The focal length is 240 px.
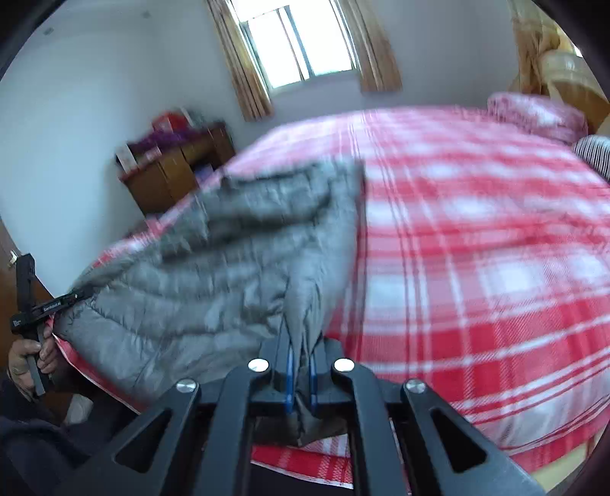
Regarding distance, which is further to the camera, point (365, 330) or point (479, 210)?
point (479, 210)

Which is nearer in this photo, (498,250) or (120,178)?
(498,250)

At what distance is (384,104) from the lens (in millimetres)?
1742

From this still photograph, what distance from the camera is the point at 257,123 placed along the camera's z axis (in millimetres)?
2193

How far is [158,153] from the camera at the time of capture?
145.3cm

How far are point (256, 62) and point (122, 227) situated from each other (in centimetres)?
207.7

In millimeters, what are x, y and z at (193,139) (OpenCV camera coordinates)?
(-972, -1132, 1817)

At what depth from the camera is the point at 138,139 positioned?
1734 mm

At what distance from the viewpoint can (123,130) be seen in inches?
60.53

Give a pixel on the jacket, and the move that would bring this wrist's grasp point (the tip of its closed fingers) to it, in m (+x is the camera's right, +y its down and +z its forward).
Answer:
(228, 275), offset (-0.089, -0.018, 0.158)

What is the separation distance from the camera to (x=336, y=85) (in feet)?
5.750

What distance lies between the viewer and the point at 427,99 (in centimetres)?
154.3

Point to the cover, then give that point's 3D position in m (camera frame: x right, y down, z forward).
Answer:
[476,267], at (0.207, 0.008, 0.213)

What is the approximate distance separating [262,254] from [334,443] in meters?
0.232

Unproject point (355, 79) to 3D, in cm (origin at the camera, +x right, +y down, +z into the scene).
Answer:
(54.3, -170.2, 166.2)

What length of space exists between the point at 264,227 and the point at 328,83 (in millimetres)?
2197

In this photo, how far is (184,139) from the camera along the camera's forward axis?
1703 millimetres

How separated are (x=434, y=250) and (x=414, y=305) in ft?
0.297

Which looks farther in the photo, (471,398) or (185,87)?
(185,87)
